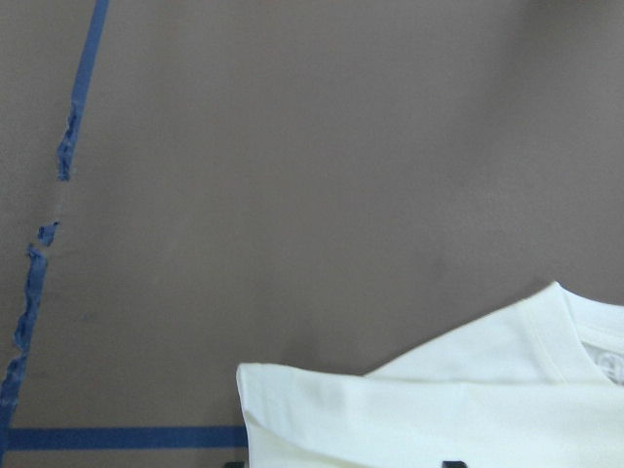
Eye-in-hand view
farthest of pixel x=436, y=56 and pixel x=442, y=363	pixel x=436, y=56
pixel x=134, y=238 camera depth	25.9cm
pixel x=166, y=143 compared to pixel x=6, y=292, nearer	pixel x=6, y=292
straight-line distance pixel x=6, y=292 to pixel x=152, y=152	11.2cm
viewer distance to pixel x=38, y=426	22.0cm
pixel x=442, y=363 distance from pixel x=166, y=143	20.7cm
